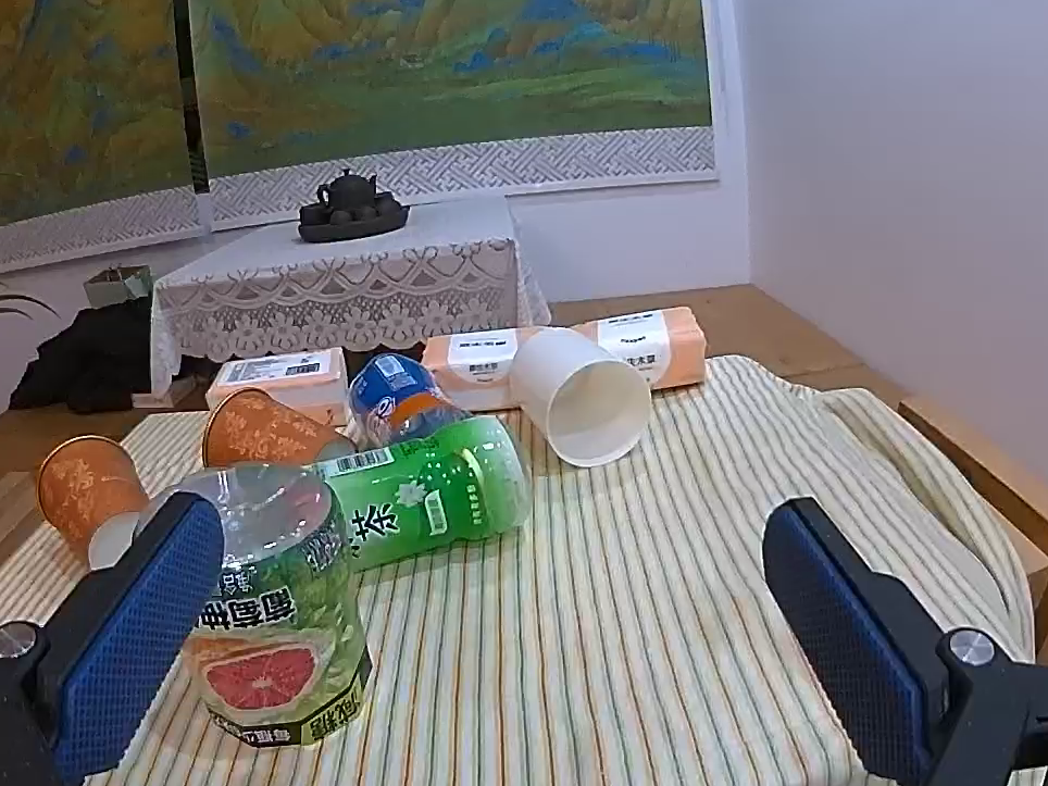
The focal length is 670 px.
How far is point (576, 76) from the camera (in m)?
1.788
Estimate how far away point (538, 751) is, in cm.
21.9
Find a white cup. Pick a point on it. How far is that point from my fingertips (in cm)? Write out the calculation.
Where the fingertips would meet: at (495, 490), depth ≈ 12.9 cm
White cup: at (586, 400), depth ≈ 42.8 cm
Forward = object depth - fingertip depth = 42.8 - 12.9 = 29.9 cm
Right of the fingertips ≈ 6.1 cm
Down from the fingertips ≈ 2.5 cm
Distance = √(forward² + right² + down²) = √(29.9² + 6.1² + 2.5²) = 30.6 cm
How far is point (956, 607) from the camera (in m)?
0.235
